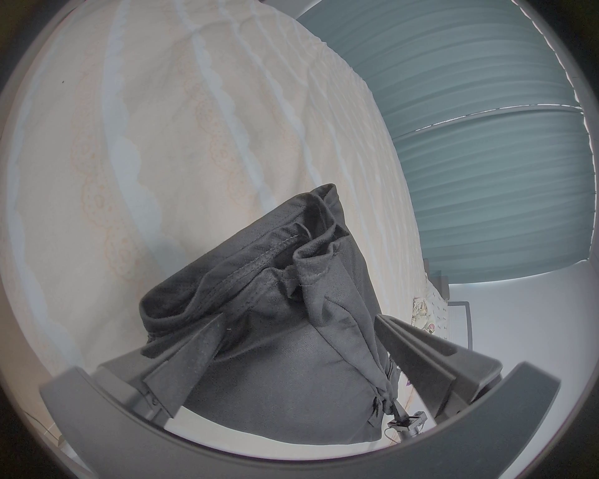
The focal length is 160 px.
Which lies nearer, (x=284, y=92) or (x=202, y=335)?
(x=202, y=335)

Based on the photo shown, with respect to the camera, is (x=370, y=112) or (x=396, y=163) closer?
(x=370, y=112)

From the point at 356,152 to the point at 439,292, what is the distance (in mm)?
1879

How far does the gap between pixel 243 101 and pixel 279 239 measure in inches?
4.81

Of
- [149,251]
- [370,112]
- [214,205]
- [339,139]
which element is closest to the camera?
[149,251]

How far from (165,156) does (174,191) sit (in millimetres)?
22

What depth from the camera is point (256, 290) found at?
0.104 metres

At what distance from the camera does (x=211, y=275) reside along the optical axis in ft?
0.269

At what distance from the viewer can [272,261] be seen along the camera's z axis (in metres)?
0.115

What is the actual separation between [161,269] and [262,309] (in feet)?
0.225

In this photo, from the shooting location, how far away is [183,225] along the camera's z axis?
75 millimetres

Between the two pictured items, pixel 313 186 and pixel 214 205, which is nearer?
pixel 214 205

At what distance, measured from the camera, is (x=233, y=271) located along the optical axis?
0.093 metres

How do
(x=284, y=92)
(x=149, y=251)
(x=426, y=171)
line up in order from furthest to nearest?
(x=426, y=171), (x=284, y=92), (x=149, y=251)

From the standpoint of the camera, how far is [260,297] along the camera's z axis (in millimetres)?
106

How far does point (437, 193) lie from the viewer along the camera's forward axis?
1147 millimetres

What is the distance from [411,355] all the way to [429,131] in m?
1.646

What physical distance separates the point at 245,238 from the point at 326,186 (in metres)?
0.101

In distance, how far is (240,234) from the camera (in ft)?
0.326

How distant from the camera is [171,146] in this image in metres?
0.070

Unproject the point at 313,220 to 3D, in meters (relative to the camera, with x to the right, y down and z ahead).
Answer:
(0.013, -0.016, 0.139)

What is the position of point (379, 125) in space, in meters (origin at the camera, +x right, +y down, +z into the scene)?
(0.380, -0.537, 0.616)

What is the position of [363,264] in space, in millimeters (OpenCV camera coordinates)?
(84, 33, 201)
